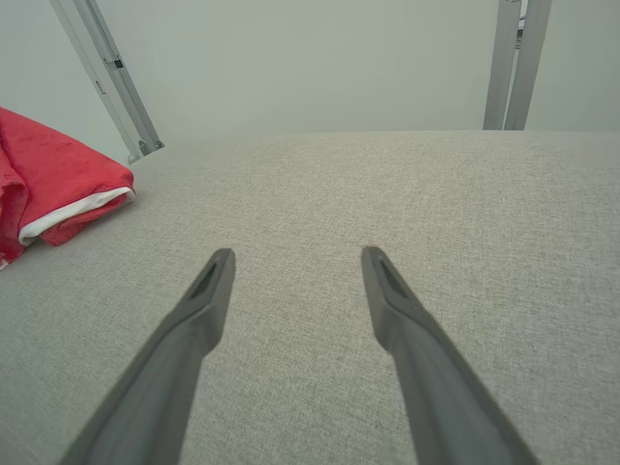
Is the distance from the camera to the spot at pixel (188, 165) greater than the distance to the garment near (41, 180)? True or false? True.
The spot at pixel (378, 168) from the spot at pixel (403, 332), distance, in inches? Somewhere around 11.3 inches.
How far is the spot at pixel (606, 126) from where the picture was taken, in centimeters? Estimated at 58.5 centimeters.
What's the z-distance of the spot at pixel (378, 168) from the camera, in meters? About 0.349 meters from the camera.
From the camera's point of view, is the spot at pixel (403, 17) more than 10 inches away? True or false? True.
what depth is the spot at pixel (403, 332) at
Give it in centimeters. I'd say 8.1 centimeters.
